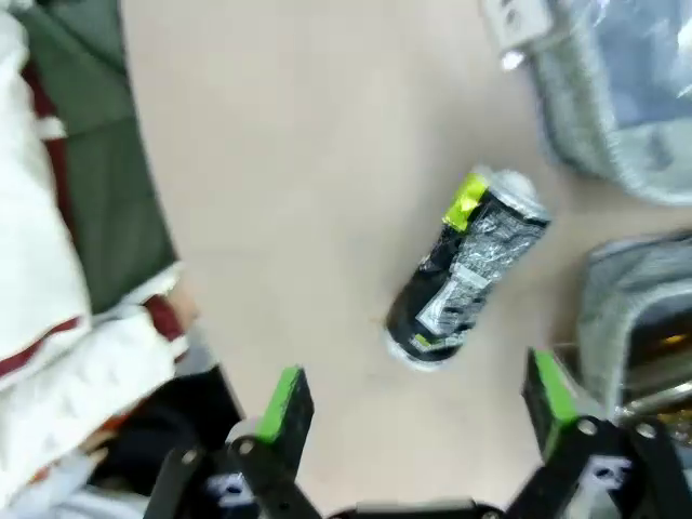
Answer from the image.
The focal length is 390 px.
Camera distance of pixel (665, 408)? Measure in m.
Estimated at 0.192 m.
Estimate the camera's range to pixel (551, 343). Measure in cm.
I'd say 26.0 cm.
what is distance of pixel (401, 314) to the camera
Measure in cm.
Roughly 24.3 cm.
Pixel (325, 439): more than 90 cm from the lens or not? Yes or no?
no
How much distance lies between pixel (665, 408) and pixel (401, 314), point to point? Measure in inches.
Close to 8.0 in.
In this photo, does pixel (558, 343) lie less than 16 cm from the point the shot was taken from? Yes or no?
no
